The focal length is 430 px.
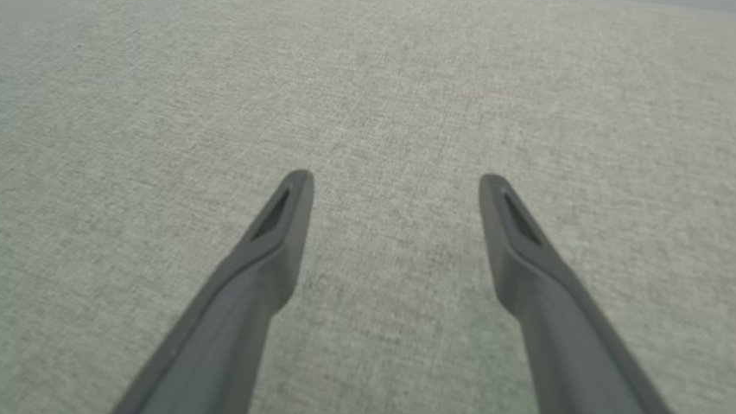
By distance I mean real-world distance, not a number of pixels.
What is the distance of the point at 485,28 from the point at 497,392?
0.587 feet

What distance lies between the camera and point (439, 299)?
0.12 metres

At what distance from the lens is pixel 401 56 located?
0.19 meters

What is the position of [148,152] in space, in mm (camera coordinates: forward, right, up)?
(164, -83, 21)

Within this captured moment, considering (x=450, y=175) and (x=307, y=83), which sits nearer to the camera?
(x=450, y=175)

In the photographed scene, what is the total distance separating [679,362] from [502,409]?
45 millimetres

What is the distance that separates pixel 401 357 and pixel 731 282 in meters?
0.09

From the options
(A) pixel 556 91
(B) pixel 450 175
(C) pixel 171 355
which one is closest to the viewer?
(C) pixel 171 355

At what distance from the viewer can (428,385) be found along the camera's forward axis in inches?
4.05

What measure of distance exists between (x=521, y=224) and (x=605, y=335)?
0.100 ft

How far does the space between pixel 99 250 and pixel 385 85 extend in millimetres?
118

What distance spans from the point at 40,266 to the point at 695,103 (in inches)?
9.45

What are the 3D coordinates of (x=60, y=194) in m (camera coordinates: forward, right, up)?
(0.155, -0.108, 0.005)

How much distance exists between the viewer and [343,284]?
121 millimetres

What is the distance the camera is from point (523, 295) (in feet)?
0.26

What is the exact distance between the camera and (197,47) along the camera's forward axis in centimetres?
21.4

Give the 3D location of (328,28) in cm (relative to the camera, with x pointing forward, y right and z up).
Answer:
(22.0, -2.1, 9.6)

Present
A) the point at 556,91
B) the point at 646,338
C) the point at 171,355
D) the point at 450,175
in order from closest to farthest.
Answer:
the point at 171,355
the point at 646,338
the point at 450,175
the point at 556,91

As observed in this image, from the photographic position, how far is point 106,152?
16.7 centimetres

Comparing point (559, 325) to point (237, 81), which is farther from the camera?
point (237, 81)

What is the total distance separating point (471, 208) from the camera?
132 millimetres

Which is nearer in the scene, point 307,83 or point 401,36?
point 307,83

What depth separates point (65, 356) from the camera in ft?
0.39
